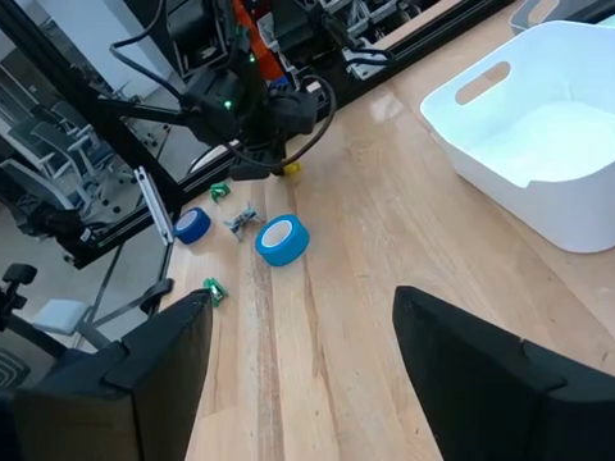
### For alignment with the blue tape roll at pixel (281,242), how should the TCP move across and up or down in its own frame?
1.1 centimeters right, then 12.1 centimeters down

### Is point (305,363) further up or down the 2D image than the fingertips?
Down

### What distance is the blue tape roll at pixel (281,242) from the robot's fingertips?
Roughly 36.5 centimeters

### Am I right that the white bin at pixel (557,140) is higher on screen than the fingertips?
Yes

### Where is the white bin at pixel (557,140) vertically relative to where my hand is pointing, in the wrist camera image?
0.4 centimeters up

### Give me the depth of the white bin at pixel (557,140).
Roughly 37.5 centimeters

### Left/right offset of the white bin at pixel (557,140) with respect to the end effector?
25.9 centimeters right

